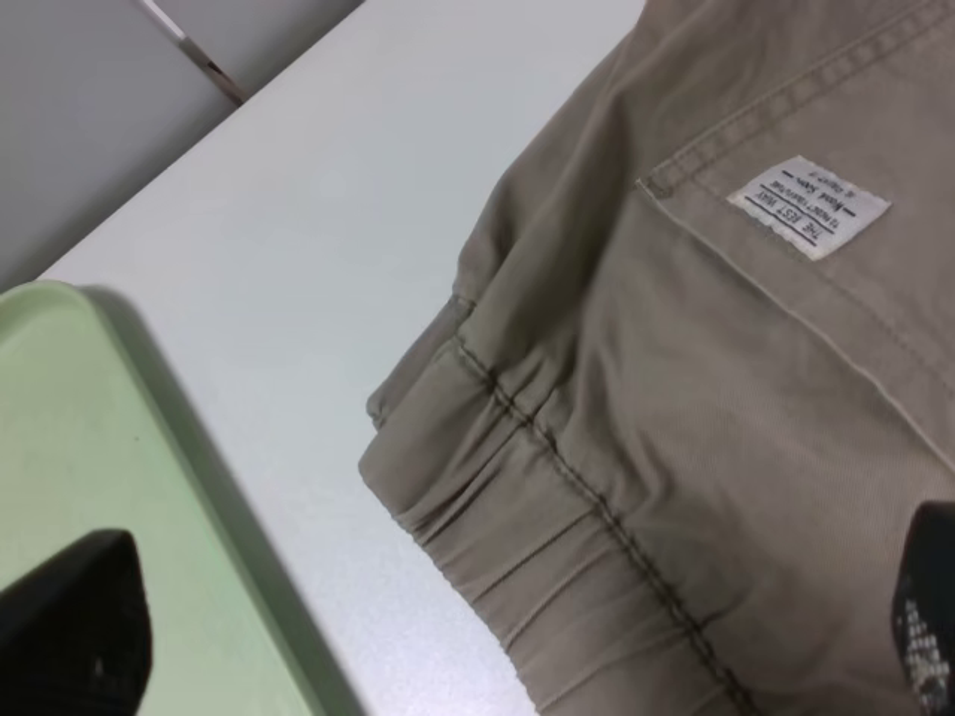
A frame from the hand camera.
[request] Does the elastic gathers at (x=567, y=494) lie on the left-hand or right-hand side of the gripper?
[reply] Right!
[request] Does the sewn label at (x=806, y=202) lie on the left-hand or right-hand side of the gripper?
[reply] Right!
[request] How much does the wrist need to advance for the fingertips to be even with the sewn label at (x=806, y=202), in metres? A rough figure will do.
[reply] Around 0.12 metres to go.
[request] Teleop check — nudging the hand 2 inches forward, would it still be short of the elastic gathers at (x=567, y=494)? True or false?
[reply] true
